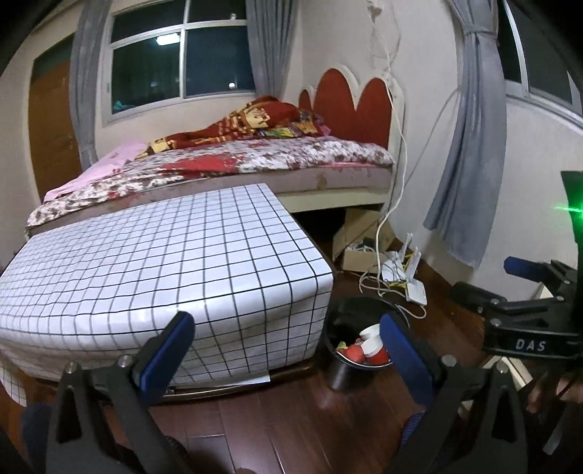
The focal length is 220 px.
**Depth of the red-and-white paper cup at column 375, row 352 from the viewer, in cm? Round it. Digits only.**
50

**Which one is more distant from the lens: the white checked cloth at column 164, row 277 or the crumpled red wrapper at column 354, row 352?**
crumpled red wrapper

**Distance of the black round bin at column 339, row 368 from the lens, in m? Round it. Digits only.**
0.49

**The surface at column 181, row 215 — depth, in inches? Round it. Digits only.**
23

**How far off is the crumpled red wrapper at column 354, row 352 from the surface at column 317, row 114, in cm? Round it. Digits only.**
178

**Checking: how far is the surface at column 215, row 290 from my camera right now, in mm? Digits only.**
340

